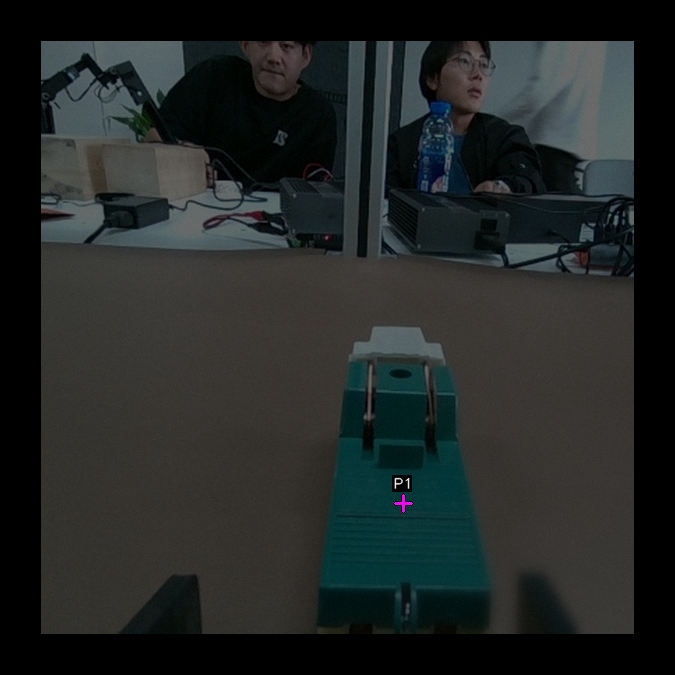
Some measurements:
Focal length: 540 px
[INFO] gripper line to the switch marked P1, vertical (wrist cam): up 28 millimeters
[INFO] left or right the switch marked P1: right
